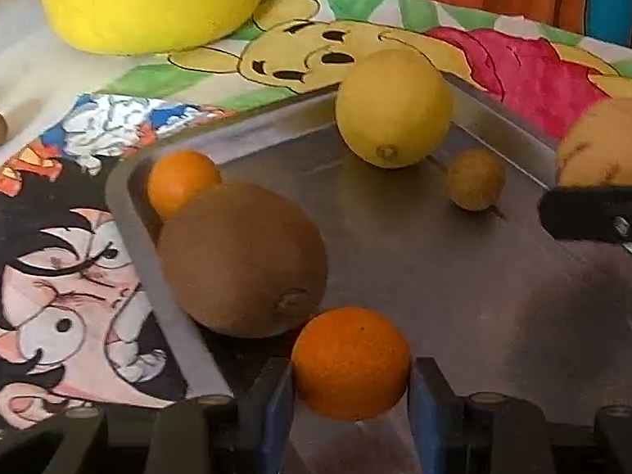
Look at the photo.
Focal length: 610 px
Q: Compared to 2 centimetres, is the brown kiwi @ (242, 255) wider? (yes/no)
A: Yes
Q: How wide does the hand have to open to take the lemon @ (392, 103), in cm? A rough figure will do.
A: Roughly 6 centimetres.
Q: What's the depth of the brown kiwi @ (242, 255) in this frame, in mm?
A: It's about 191 millimetres away.
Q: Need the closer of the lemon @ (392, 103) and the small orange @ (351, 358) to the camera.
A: It's the small orange.
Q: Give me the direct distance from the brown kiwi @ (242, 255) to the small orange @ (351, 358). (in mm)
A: 59 millimetres
